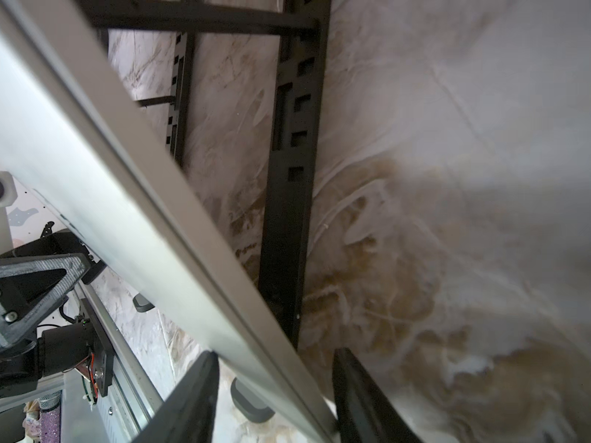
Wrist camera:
Next, the distance between pixel x=276, y=113 and pixel x=479, y=175. [cm]
=> ~10 centimeters.
Next, the distance between pixel x=543, y=225 and pixel x=462, y=262. [cm]
=> ~2 centimeters.
Next, the distance between pixel x=36, y=422 and pixel x=368, y=348. [cm]
=> ~101 centimeters.
Note to self: check how much farther pixel x=276, y=113 is from the camera than pixel x=543, y=225. [cm]
=> ~6 centimeters.
Which of pixel x=368, y=348 or pixel x=36, y=422 is the shorter distance from the camera?
=> Pixel x=368, y=348.
i need the depth for pixel x=499, y=64
[cm]
=> ~9 centimeters.
does the camera sit more than 4 centimeters from pixel x=479, y=175
Yes or no?
=> Yes.
How far away from the viewer does pixel x=462, y=262 sit? [cm]
=> ~9 centimeters.
